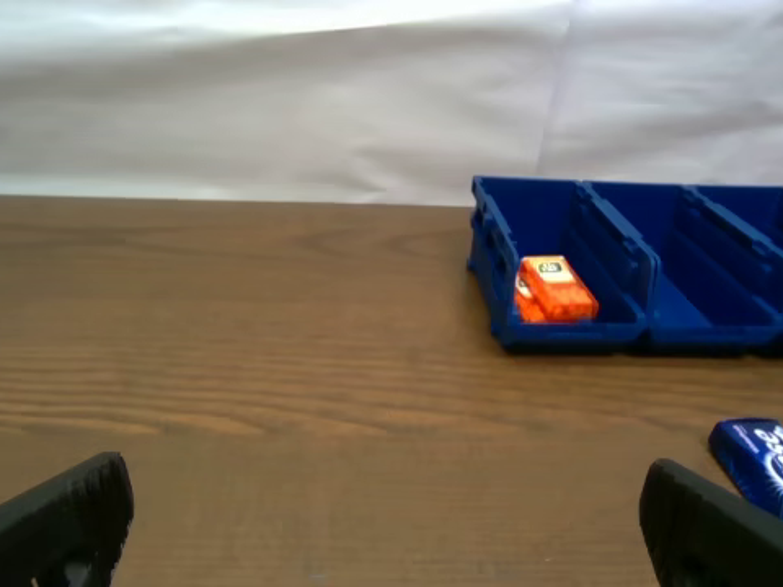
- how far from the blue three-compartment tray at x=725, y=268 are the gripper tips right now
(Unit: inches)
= 17.0
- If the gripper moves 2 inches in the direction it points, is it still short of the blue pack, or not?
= Yes
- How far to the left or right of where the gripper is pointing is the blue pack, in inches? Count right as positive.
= 7.9
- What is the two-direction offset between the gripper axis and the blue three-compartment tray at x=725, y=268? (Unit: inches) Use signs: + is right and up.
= (10.2, -3.7)
